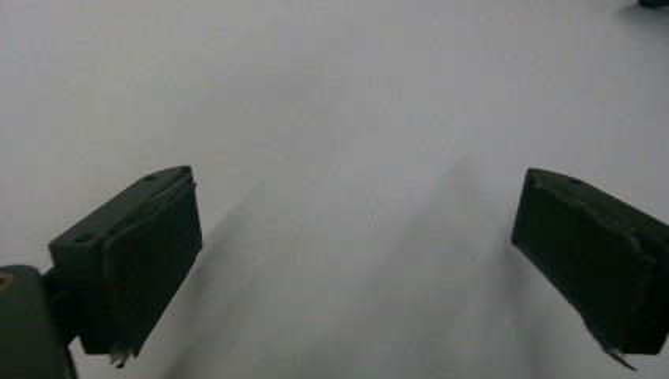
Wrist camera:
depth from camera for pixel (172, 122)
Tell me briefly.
Judging by eye, pixel (172, 122) is 12.6 cm from the camera.
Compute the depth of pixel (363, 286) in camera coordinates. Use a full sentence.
From the viewpoint of this photo, pixel (363, 286) is 10.6 cm away.
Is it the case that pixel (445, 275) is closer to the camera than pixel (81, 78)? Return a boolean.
true
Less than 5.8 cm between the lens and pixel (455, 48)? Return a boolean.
false
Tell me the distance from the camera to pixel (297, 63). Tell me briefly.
From the lens, pixel (297, 63) is about 13.8 cm away.
